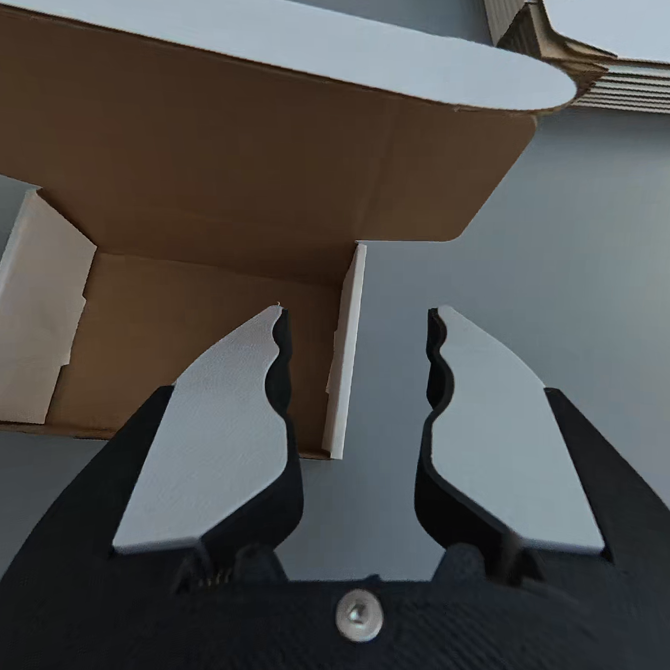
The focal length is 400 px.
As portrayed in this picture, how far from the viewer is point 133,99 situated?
0.117 meters

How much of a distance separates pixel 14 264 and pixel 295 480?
0.177 meters

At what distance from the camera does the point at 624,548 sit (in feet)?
0.191

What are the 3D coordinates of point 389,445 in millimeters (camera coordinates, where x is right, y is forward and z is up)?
(32, 229, -63)

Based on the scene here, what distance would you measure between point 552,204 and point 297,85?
25.0 centimetres

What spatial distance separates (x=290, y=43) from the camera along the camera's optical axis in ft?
0.316

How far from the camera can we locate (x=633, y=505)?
64 mm

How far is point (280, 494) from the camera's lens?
7.2cm

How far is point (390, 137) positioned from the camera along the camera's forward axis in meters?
0.115

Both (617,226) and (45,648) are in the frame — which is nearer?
(45,648)

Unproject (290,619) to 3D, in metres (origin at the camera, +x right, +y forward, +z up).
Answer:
(-0.005, 0.050, -0.035)

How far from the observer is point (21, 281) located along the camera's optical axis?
0.187m

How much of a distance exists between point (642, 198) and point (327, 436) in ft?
0.986

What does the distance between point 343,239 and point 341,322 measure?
0.051 meters

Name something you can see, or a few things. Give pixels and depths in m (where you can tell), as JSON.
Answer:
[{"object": "grey table", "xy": [581, 270], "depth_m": 0.272}, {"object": "half-folded cardboard box", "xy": [190, 347]}]

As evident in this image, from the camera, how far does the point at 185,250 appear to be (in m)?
0.225

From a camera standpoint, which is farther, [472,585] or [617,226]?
[617,226]

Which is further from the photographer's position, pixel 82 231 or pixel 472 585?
pixel 82 231
